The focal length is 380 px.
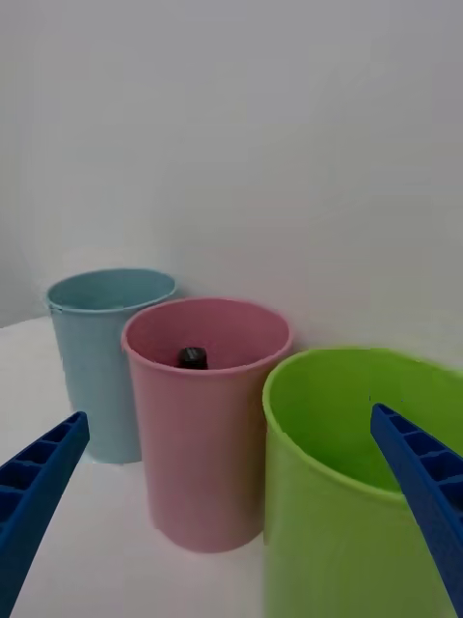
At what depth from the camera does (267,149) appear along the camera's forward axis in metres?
0.383

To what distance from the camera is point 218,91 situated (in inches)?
15.87

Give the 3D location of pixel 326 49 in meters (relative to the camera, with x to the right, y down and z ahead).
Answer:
(0.084, -0.222, 0.317)

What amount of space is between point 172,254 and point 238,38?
0.268m

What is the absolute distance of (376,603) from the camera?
0.774 feet

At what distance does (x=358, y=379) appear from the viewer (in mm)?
340

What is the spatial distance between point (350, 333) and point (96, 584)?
349 millimetres

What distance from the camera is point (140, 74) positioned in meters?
0.479

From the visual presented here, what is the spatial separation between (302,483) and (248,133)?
33.3cm

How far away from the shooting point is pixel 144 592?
14.05 inches

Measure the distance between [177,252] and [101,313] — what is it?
15.6 cm

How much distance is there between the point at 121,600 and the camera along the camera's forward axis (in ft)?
1.150

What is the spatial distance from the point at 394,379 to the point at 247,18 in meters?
0.363

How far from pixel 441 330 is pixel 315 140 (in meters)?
0.203

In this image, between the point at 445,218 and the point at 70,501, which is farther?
the point at 70,501

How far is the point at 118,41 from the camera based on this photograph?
1.603 feet

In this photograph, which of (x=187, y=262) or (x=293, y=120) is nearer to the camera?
(x=293, y=120)

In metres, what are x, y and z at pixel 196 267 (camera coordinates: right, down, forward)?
(-0.042, -0.059, 0.510)

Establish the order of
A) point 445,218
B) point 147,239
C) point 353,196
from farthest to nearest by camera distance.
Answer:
point 147,239 > point 353,196 > point 445,218

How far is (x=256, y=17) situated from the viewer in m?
0.351

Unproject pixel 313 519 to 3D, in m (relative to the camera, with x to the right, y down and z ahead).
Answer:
(0.053, 0.129, 0.234)

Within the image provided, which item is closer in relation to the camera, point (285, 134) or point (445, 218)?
point (445, 218)

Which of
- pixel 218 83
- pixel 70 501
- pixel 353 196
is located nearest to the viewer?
pixel 353 196
